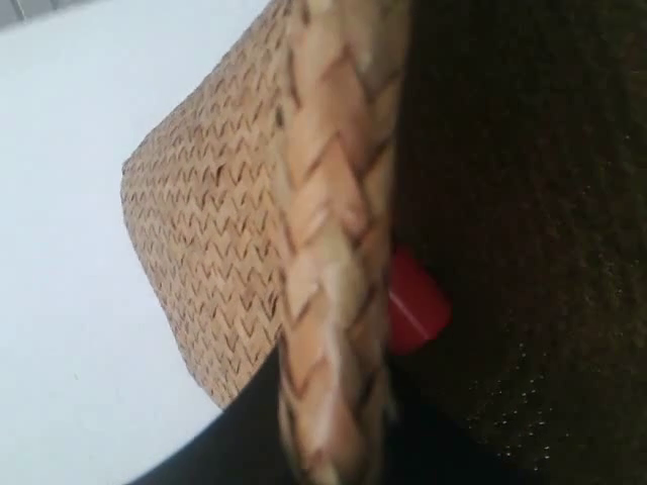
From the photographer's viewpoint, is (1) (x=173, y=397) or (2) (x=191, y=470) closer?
(2) (x=191, y=470)

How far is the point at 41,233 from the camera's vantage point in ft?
1.349

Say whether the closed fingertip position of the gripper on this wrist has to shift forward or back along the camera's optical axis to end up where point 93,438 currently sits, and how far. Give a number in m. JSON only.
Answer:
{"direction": "forward", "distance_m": 0.229}

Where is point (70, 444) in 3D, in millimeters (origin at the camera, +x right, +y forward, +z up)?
(-172, 345, -154)

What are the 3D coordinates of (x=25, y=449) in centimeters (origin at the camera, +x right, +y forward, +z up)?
(-20.0, 33.9, -15.5)

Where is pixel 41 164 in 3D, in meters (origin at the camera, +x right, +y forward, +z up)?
(-0.244, 0.439, 0.049)

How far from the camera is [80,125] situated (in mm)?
463

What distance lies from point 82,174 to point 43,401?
19.0cm

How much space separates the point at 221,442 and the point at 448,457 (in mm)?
30

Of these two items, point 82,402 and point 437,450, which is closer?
point 437,450

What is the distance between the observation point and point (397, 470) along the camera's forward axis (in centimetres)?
6.1

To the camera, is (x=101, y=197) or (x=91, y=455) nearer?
(x=91, y=455)

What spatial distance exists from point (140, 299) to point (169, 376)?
0.066 metres

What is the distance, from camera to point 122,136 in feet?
1.530

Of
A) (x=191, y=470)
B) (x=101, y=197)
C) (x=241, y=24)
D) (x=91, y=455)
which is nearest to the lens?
(x=191, y=470)

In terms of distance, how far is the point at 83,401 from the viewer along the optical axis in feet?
1.177

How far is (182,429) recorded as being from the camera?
361 millimetres

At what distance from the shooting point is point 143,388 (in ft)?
1.214

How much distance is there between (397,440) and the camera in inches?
2.68

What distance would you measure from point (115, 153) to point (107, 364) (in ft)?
0.625

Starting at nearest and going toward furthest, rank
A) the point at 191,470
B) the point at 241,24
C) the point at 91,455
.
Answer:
the point at 191,470 < the point at 91,455 < the point at 241,24

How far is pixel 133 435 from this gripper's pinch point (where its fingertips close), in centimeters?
29.6

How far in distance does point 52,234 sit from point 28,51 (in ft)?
0.662

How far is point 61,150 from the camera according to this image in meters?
0.449

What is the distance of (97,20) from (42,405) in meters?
0.376

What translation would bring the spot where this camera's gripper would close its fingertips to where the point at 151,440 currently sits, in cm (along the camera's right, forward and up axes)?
(-12.2, 23.5, -12.4)

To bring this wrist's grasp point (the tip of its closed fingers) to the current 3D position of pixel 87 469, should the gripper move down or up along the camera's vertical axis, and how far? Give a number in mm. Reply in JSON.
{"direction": "down", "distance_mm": 137}
